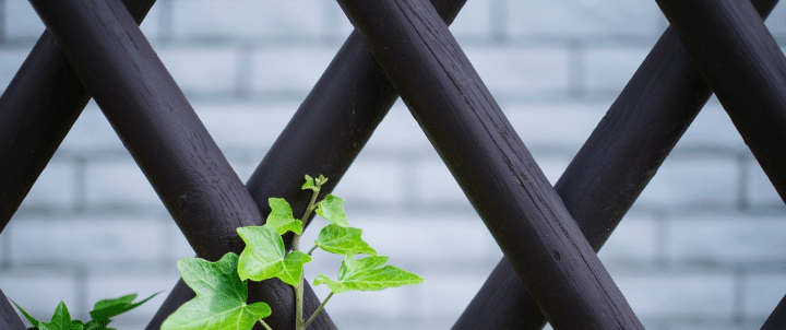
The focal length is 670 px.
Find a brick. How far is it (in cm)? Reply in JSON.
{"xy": [85, 240], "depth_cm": 83.7}
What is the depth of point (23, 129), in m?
0.41
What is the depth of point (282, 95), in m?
0.83
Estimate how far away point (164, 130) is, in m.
0.38
